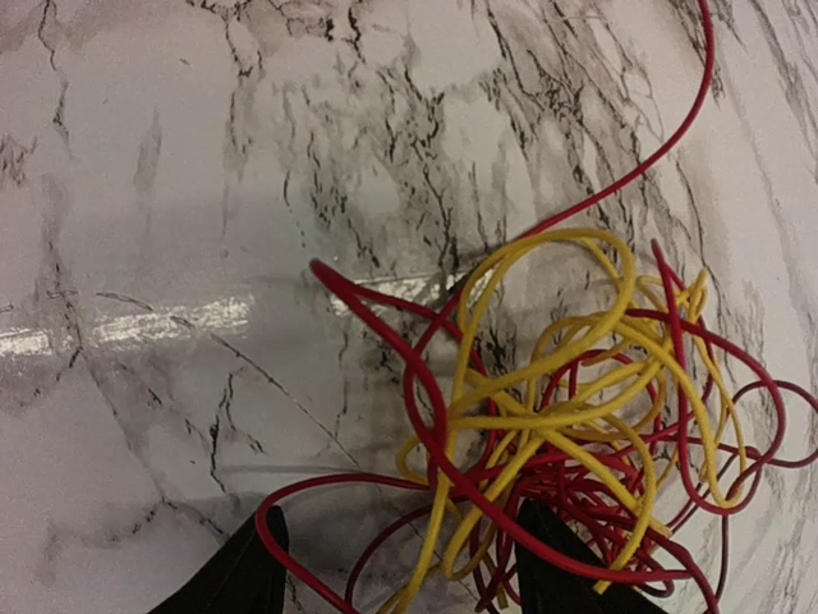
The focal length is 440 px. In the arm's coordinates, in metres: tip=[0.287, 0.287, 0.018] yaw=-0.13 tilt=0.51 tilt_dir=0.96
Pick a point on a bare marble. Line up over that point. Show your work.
Bare marble: at (197, 147)
Where the gripper would land: (394, 512)
Gap right in the image ≈ -0.046 m
Gap up in the image ≈ 0.088 m
Image right, in the arm's axes = (cos(yaw), sin(yaw)) = (cos(-0.13), sin(-0.13)) = (0.992, -0.130)
Image up, in the arm's axes = (-sin(yaw), cos(yaw)) = (0.130, 0.992)
Move = gap right × image right + gap up × image up = -0.046 × (0.992, -0.130) + 0.088 × (0.130, 0.992) = (-0.034, 0.093) m
Goal = tip + move = (0.287, 0.287) + (-0.034, 0.093) = (0.253, 0.380) m
Length of the move = √((-0.034)² + 0.093²) = 0.099 m
Lined up already (within 0.02 m)? 0.099 ≥ 0.02, so no
